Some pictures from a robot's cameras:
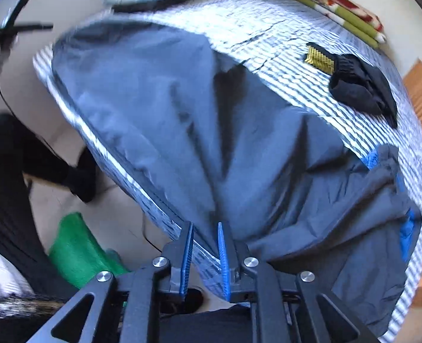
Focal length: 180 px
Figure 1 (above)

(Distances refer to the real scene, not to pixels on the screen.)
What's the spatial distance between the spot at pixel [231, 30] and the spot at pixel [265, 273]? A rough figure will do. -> about 0.45 m
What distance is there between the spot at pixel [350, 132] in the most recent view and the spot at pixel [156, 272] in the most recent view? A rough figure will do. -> about 0.32 m
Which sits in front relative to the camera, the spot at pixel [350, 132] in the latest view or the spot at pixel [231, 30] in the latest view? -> the spot at pixel [350, 132] in the latest view
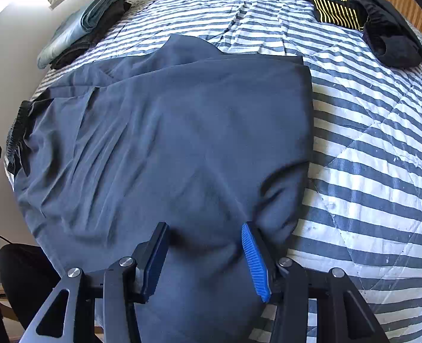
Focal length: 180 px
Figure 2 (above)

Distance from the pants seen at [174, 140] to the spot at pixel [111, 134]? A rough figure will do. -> about 0.07 m
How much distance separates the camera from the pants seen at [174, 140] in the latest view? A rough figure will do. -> about 0.14 m
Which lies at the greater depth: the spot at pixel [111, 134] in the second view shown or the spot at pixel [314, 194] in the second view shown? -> the spot at pixel [111, 134] in the second view shown
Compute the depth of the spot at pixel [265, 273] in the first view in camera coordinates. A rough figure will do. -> about 0.07 m
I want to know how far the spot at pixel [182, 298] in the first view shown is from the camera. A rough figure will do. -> about 0.06 m
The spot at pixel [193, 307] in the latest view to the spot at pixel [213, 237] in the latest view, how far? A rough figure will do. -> about 0.05 m
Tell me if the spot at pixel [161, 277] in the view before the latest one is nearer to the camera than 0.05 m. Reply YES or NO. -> NO
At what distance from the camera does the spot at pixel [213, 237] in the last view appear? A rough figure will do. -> about 0.11 m
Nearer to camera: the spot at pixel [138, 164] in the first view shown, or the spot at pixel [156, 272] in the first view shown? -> the spot at pixel [156, 272] in the first view shown
